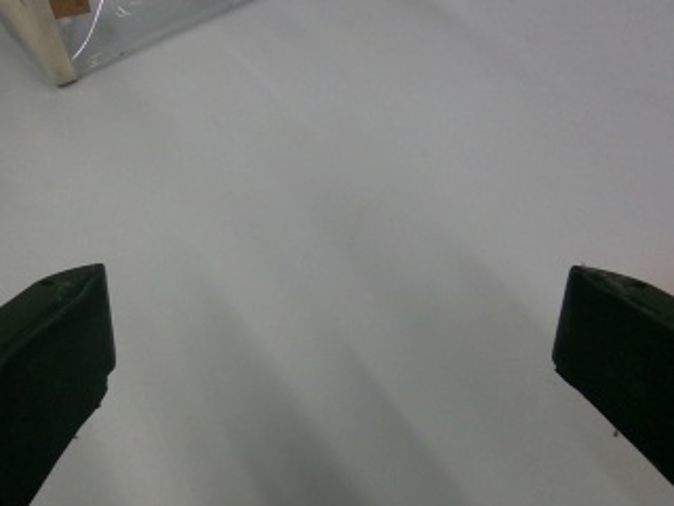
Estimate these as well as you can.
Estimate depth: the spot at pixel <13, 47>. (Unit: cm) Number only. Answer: 22.1
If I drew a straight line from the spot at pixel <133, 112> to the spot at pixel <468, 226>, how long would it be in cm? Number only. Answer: 15.4
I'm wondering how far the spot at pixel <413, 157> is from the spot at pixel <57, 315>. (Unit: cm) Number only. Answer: 15.7
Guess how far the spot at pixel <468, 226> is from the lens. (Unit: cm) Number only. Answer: 17.8
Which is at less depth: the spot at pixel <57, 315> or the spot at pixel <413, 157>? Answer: spot at pixel <57, 315>
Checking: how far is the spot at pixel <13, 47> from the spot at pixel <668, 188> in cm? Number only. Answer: 30.9
